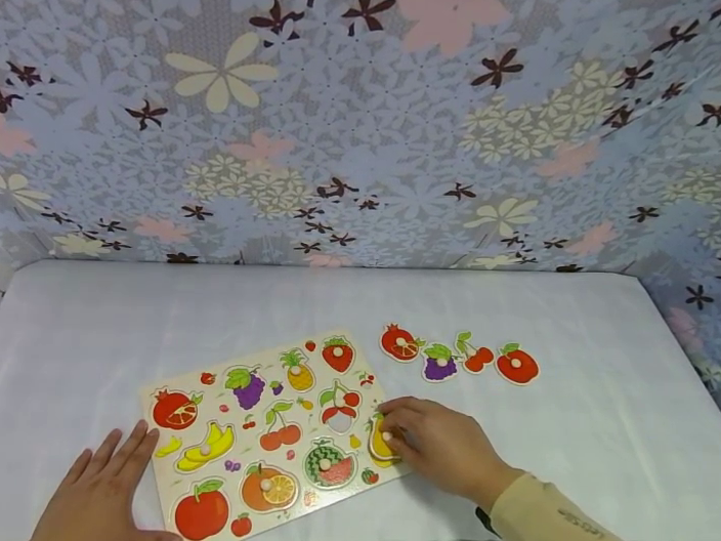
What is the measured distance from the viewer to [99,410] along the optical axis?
60.3 cm

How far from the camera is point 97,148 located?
487 mm

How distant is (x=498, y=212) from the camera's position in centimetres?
66.5

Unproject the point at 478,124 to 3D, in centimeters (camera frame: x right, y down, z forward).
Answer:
(11.8, -16.3, 50.0)

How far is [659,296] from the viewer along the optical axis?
85.8cm

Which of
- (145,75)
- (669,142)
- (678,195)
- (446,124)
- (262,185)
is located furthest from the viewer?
(678,195)

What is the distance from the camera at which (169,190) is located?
22.20 inches

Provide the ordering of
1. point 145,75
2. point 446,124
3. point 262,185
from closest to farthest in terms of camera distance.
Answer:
point 145,75 → point 446,124 → point 262,185

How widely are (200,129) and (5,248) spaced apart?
0.434 m

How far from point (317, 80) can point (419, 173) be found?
184mm

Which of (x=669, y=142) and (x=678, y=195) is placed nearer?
(x=669, y=142)

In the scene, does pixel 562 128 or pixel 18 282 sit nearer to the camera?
pixel 562 128

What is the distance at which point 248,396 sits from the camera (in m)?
0.647

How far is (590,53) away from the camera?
1.485 ft

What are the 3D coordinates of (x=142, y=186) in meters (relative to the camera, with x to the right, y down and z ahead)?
(-0.259, -0.110, 0.559)

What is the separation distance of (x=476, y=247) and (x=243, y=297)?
0.361 m

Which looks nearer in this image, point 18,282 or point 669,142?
point 669,142

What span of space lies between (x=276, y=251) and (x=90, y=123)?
347mm

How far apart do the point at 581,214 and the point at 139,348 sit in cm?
64.0

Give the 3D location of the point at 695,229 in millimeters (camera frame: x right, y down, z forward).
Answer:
(471, -67, 749)

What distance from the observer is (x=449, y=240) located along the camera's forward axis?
28.50 inches

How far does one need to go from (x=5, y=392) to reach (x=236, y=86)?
52.2 centimetres

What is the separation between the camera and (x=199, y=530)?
1.769ft
